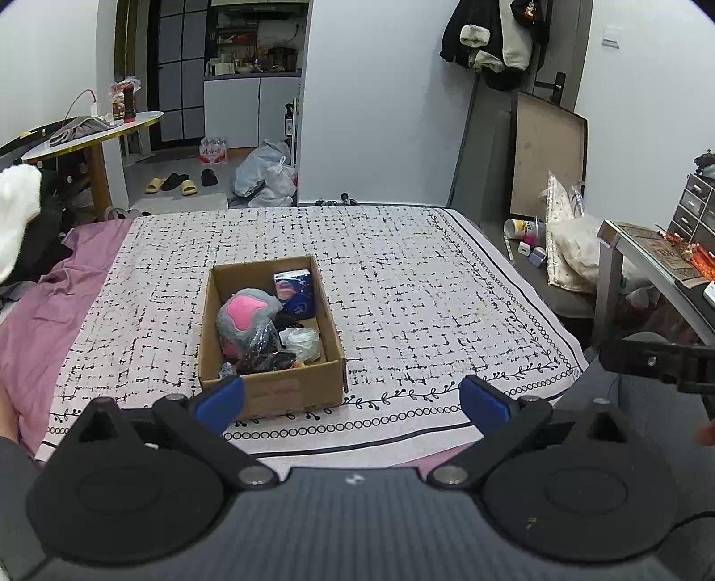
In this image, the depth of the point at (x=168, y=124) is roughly one hundred three inches.
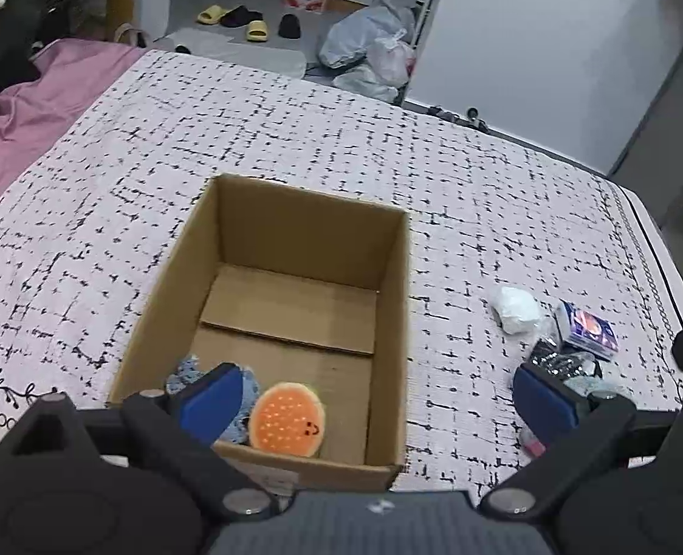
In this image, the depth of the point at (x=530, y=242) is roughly twenty-one inches.
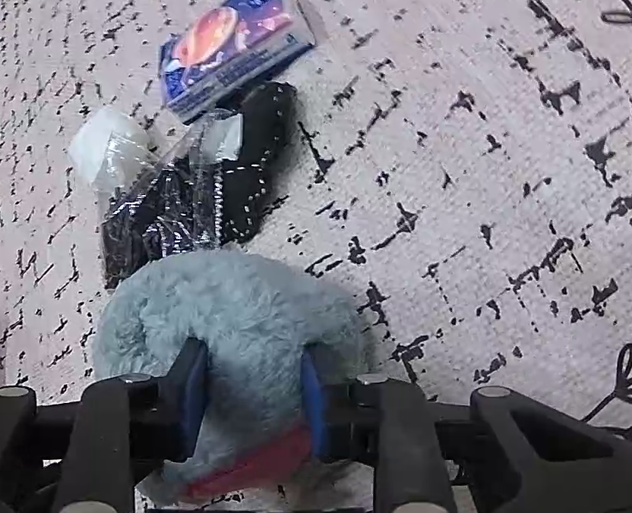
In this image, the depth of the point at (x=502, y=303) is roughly six inches.
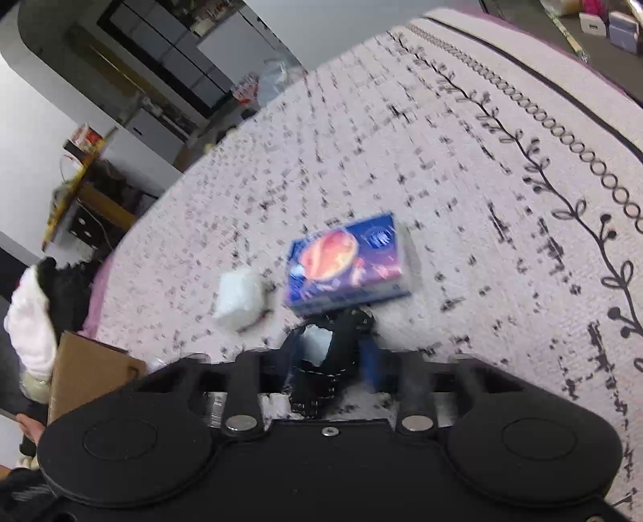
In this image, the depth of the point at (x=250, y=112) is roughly seventy-three inches.
